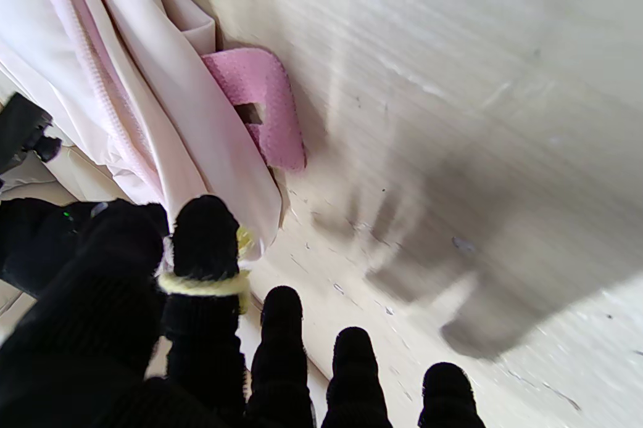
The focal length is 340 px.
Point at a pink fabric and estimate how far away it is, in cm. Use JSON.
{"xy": [247, 69], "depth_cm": 14.3}
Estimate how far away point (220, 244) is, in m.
0.091
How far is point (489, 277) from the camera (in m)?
0.112
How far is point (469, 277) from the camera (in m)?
0.120
